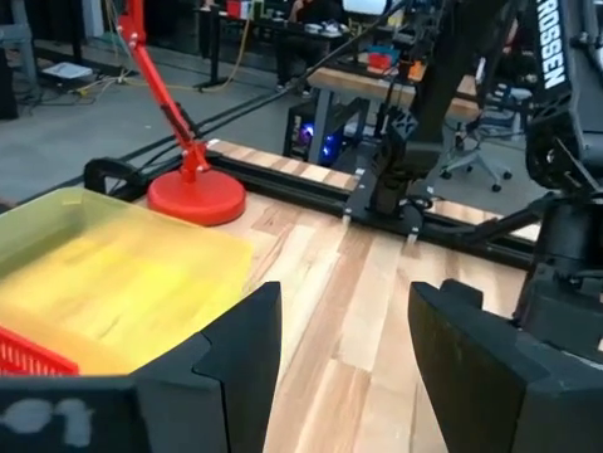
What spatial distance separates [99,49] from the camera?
480.8 cm

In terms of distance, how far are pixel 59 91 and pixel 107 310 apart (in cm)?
397.2

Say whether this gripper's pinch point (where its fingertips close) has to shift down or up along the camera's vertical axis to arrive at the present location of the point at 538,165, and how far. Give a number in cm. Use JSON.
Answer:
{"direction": "up", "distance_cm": 7.4}

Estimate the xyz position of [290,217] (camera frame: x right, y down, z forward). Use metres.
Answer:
(-0.017, -0.015, 0.653)

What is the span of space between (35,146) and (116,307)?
2751 millimetres

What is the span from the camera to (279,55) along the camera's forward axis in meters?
3.929

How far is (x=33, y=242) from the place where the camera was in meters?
0.465

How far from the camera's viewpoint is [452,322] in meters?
0.081

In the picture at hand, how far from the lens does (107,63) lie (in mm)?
4455

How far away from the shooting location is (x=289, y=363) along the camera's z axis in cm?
40.0

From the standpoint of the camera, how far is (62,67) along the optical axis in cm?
377.0

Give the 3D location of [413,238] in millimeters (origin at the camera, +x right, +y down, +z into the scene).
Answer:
(174, 19, 626)

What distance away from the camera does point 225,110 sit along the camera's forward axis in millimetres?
3706

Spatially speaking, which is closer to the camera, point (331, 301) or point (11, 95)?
point (331, 301)

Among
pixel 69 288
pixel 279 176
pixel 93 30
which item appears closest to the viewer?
pixel 69 288

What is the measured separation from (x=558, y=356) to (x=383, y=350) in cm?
38.8

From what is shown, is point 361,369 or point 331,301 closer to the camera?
point 361,369

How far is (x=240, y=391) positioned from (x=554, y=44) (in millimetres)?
421

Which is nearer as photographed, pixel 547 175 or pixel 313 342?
pixel 547 175

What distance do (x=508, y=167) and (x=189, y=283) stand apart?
3526mm

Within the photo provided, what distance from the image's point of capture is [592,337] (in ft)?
0.924

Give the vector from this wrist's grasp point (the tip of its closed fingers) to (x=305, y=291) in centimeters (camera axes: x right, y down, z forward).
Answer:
(-0.7, 5.9, 39.0)

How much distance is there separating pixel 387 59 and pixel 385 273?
1.833 metres

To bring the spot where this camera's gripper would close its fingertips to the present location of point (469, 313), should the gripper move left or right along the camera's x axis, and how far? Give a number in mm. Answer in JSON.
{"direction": "right", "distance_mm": 22}

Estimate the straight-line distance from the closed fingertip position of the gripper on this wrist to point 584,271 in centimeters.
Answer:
29.4

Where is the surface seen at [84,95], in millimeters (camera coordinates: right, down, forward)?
(-1942, -1177, 3681)

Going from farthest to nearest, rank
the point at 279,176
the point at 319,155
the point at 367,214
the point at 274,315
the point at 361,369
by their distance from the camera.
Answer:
1. the point at 319,155
2. the point at 279,176
3. the point at 367,214
4. the point at 361,369
5. the point at 274,315
